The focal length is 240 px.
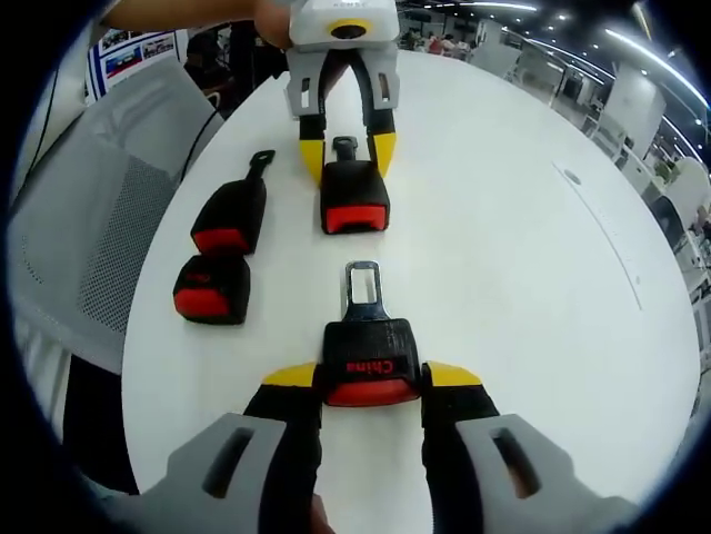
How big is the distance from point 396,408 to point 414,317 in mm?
63

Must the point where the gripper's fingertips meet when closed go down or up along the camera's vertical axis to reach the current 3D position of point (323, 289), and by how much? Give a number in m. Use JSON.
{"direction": "up", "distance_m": 0.044}

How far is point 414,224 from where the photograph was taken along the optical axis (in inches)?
8.13

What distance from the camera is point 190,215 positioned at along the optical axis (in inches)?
8.00

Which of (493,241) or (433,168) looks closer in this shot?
(493,241)

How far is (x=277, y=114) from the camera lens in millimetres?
352

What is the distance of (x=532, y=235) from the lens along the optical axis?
0.698ft

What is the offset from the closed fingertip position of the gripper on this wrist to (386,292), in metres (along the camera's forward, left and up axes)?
(0.042, -0.013, 0.043)

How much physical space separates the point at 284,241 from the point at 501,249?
0.197 meters

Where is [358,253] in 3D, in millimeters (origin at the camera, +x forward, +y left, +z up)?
(185, 3, 10)

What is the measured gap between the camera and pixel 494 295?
0.168 meters

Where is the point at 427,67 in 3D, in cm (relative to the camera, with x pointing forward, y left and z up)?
(56.3, -22.0, 66.8)

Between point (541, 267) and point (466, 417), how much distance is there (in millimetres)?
199

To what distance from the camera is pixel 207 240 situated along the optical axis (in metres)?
0.151

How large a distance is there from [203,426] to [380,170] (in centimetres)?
25.4

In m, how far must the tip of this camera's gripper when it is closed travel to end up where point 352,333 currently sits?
0.026

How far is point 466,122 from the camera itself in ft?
1.095

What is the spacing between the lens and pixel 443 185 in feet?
0.800

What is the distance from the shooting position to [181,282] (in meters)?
0.126

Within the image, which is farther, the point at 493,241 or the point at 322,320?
the point at 493,241

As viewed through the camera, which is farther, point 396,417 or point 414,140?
point 414,140

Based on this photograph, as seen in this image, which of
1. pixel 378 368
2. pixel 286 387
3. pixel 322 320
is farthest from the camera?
pixel 322 320

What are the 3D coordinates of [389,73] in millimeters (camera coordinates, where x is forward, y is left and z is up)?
(155, -24, 167)

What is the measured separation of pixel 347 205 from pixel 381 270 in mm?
55

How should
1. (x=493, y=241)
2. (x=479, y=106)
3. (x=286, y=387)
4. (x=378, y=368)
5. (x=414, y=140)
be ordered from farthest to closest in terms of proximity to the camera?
(x=479, y=106) > (x=414, y=140) > (x=493, y=241) > (x=378, y=368) > (x=286, y=387)

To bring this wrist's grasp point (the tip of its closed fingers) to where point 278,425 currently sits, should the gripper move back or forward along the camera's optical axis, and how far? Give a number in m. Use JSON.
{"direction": "back", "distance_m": 0.068}

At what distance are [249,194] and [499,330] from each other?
0.226m
